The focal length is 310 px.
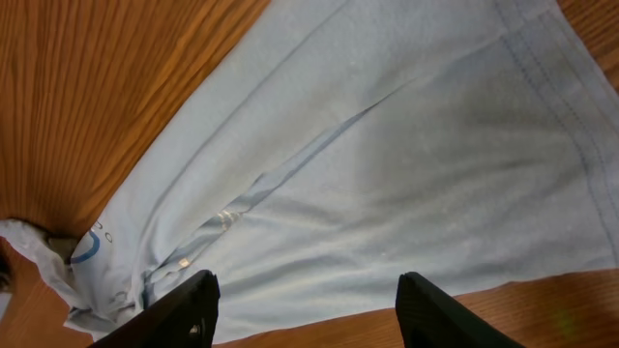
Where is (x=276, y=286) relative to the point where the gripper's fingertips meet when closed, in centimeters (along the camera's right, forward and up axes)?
(-2.8, 19.8, -7.2)

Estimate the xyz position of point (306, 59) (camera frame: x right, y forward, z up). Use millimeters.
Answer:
(0, 189, 69)

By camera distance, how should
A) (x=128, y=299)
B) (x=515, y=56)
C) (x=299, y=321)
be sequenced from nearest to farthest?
1. (x=515, y=56)
2. (x=299, y=321)
3. (x=128, y=299)

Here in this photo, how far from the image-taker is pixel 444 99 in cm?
17.3

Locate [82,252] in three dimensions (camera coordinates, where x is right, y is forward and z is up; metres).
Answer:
(-0.281, 0.390, -0.100)

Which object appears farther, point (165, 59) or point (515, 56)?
point (165, 59)

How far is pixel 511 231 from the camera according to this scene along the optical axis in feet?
0.63

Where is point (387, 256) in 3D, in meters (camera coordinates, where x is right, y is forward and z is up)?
(0.060, 0.235, -0.063)

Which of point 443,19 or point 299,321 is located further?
point 299,321

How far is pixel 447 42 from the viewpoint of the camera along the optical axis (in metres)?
0.16

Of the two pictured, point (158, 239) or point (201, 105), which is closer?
point (201, 105)

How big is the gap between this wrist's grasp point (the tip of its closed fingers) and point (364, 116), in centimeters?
12.5

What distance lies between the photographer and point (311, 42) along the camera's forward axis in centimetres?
18.3

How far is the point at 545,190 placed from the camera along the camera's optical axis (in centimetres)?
17.6

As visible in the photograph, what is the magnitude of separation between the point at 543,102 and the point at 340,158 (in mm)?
114

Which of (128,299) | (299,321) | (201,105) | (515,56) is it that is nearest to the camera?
(515,56)

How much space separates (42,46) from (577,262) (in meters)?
0.43

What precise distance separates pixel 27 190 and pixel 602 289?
0.56 meters

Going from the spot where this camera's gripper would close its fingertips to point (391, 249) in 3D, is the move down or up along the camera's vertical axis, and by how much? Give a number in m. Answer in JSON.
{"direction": "down", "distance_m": 0.022}

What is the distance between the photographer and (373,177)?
210mm

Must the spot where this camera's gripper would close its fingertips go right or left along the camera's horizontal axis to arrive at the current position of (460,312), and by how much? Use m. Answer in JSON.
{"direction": "right", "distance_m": 0.033}

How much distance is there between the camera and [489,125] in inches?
6.72

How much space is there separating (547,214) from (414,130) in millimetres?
91

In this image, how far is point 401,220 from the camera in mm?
217

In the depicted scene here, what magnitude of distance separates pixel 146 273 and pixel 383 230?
0.939 ft

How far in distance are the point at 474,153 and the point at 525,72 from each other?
4.8 centimetres

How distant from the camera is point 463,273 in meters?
0.22
